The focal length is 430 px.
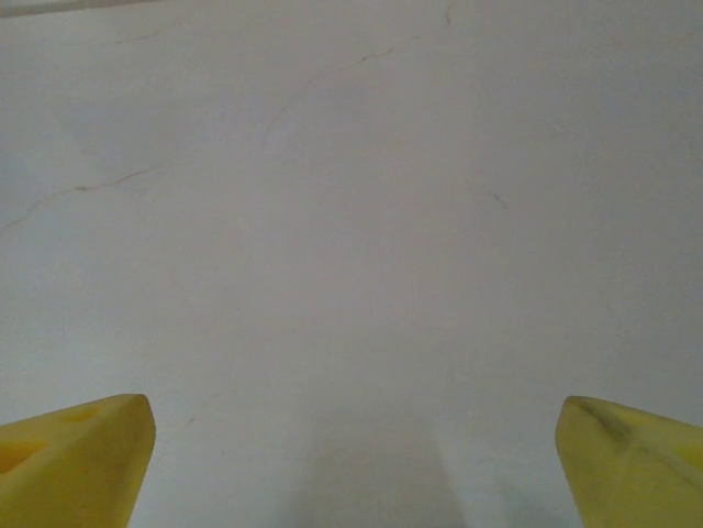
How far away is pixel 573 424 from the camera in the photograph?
3.48 inches

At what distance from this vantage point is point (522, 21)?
267 mm

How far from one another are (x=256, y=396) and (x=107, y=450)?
0.268 feet

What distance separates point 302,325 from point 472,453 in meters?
0.077

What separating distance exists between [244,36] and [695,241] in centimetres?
29.9

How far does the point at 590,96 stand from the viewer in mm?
220

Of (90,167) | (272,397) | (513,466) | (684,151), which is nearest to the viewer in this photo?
(513,466)

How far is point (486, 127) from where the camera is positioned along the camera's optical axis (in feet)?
0.717

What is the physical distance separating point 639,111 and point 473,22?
121mm

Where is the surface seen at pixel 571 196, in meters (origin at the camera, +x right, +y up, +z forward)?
(0.097, 0.029, 0.187)

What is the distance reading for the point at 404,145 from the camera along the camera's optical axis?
0.220 metres

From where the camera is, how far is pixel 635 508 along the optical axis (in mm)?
70

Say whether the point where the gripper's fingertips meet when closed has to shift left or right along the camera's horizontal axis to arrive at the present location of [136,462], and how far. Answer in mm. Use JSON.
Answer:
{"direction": "left", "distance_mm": 46}

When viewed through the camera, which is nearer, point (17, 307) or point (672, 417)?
point (672, 417)

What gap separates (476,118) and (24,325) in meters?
0.239

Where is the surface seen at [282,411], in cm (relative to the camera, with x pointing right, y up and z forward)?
(-2.4, -5.3, 15.4)

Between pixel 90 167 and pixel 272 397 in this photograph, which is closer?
pixel 272 397

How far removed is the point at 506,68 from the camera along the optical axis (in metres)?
0.243

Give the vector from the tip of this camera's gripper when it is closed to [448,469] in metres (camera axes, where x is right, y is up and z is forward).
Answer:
(0.030, -0.031, 0.042)

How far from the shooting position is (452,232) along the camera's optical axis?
7.31 inches

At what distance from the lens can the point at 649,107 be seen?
21.0cm

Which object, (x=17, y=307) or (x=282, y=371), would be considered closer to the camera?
(x=282, y=371)

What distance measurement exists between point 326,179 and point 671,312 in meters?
0.153

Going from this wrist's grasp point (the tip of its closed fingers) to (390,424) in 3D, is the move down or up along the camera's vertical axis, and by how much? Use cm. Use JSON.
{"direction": "down", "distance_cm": 2.0}

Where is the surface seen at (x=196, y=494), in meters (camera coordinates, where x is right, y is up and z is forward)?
(-0.051, -0.077, 0.142)

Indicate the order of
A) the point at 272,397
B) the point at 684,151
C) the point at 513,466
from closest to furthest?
the point at 513,466 < the point at 272,397 < the point at 684,151

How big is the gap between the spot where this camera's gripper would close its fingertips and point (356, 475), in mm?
56
